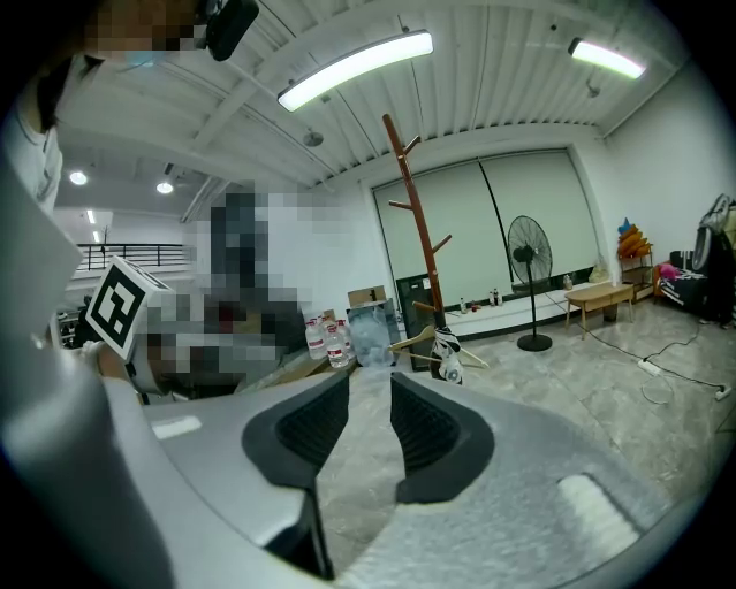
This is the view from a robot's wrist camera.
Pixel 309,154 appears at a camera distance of 5.9 feet.
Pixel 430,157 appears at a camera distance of 6.3 feet.
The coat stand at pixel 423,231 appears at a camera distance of 1.8 feet.
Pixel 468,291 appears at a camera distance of 7.3 feet.
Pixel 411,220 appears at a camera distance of 7.8 feet.
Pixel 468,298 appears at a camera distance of 7.3 feet.
